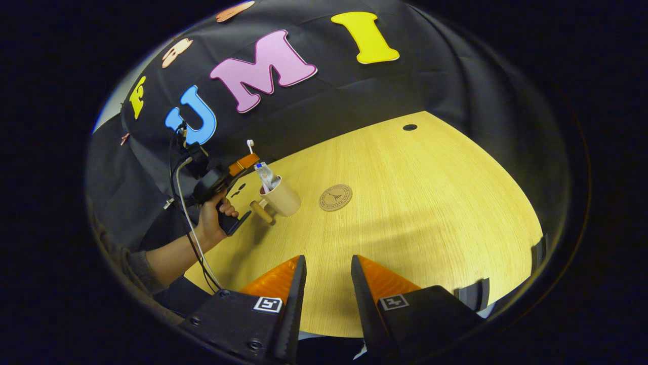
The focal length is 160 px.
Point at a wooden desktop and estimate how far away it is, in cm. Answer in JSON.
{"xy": [430, 203], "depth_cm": 25.3}
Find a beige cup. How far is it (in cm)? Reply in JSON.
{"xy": [281, 196], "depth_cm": 39.3}
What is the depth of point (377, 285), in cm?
8.8
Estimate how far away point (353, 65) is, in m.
0.412
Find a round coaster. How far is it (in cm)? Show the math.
Position in the image: (335, 197)
Edge pixels: (319, 205), (351, 189)
Span in pixels = √((351 − 319)² + (205 − 189)²) = 36 px
True span ≈ 9.0 cm
Depth = focal length × true span ÷ span in pixels = 160 × 9.0 ÷ 36 = 40.0 cm
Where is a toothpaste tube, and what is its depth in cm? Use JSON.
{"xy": [264, 173], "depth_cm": 36.5}
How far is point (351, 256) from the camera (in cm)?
25.4
